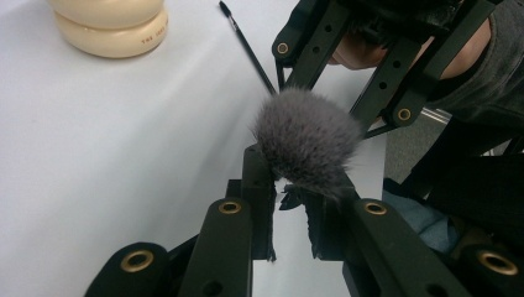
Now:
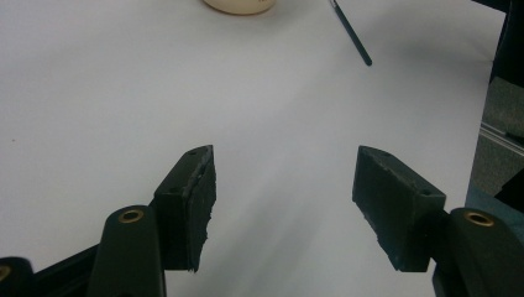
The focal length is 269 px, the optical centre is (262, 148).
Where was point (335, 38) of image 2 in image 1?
[239, 71]
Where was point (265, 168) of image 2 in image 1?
hidden
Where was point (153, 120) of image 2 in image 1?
[27, 243]
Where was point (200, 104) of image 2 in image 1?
[89, 202]
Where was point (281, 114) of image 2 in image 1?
[189, 189]
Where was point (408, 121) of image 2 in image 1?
hidden
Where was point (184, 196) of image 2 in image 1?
on the gripper
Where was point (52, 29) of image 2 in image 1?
out of view
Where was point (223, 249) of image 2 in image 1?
out of view
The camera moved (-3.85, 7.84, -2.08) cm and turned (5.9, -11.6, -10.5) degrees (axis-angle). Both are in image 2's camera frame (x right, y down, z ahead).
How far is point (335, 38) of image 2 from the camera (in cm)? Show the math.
Match in image 1: (239, 71)
Lens distortion: small
Without the rotation = (239, 71) rotated by (-5.9, 11.6, 10.5) degrees = (305, 102)
Disparity in y = 102 - 38 = 64 px
Pixels from centre = 102 - 148 = -46 px
Depth = (focal length · move down - pixels from centre · move ahead) / disparity = (269 · 7.84 - (-46) · (-2.08)) / 64 = (2108.96 - 95.68) / 64 = 2013.28 / 64 = 31.5 cm
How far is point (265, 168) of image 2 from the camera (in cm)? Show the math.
Match in image 1: hidden, so can't triangulate
Depth by eye ≈ 20.7 cm
